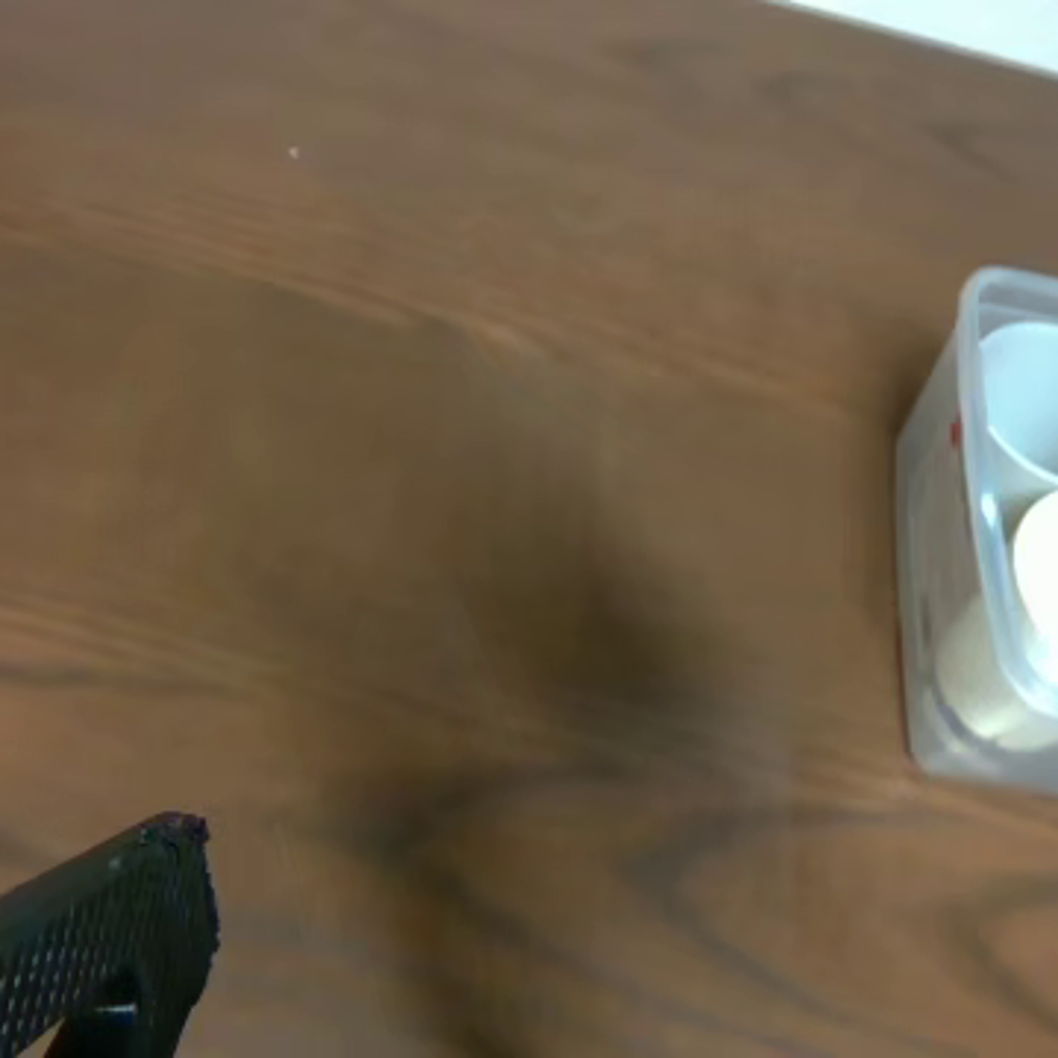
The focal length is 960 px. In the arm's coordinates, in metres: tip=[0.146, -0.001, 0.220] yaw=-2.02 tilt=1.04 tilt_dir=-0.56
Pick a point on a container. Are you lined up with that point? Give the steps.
Container: at (938, 636)
Going straight down, the gripper lands: below the picture
Error right in the picture ≈ 0.137 m
Error up in the picture ≈ 0.135 m
Picture right, in the arm's axes = (cos(yaw), sin(yaw)) = (cos(-2.02), sin(-2.02)) = (-0.434, -0.901)
Picture up, in the arm's axes = (-sin(yaw), cos(yaw)) = (0.901, -0.434)
Move = error right · picture right + error up · picture up = 0.137 · (-0.434, -0.901) + 0.135 · (0.901, -0.434) = (0.062, -0.182) m
Goal = tip + move = (0.146, -0.001) + (0.062, -0.182) = (0.208, -0.183) m
Length of the move = √(0.062² + (-0.182)²) = 0.192 m
Lined up (within 0.02 m)? 0.192 ≥ 0.02, so no
